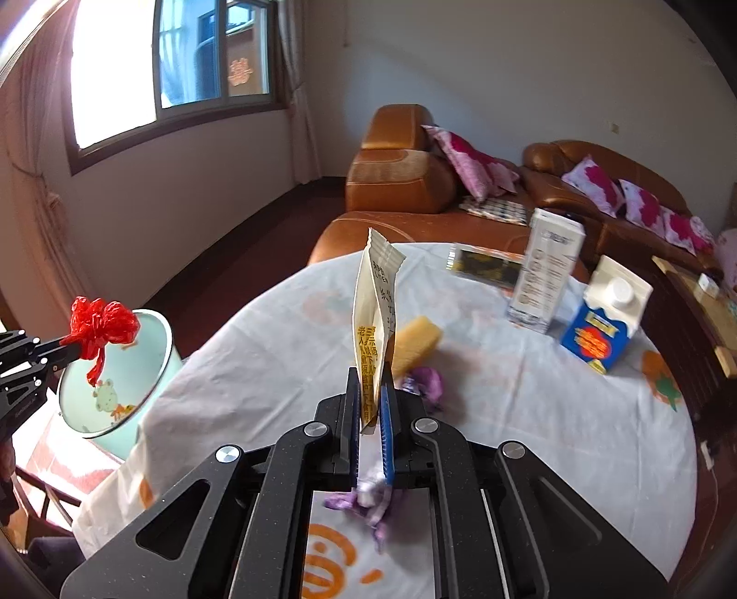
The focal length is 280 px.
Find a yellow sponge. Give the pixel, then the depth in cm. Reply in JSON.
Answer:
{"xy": [415, 343], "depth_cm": 24.6}

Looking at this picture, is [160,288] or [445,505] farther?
[160,288]

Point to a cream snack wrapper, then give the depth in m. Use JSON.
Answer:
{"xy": [376, 314], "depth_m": 0.112}

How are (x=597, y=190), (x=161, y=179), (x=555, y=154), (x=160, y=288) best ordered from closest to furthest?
(x=161, y=179), (x=160, y=288), (x=597, y=190), (x=555, y=154)

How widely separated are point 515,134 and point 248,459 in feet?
9.061

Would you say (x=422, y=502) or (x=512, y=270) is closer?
(x=422, y=502)

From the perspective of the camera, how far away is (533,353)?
26.6 cm

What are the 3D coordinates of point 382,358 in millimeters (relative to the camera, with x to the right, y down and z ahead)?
(7, 21, 105)

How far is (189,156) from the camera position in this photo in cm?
121.3

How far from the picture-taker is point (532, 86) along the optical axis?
1.594 m

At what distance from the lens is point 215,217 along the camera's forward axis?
1571 mm

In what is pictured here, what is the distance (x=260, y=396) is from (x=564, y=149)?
8.514 ft

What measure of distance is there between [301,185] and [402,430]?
2.686 m

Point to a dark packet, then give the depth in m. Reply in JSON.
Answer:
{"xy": [488, 267], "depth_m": 0.357}

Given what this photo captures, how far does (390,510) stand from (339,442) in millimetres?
104

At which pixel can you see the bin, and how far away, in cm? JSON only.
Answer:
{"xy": [138, 369], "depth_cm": 37.2}

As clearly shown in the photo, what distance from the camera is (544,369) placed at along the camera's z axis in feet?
0.814

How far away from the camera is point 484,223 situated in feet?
3.464

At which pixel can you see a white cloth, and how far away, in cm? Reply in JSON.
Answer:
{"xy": [530, 415], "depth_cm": 21.1}

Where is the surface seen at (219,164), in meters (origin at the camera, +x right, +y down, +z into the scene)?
(-0.910, -0.862, 1.464)

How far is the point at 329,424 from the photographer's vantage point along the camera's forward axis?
83 mm

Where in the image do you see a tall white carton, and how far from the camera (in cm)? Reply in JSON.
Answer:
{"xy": [546, 272], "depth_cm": 25.4}

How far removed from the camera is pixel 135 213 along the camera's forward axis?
97.6 cm
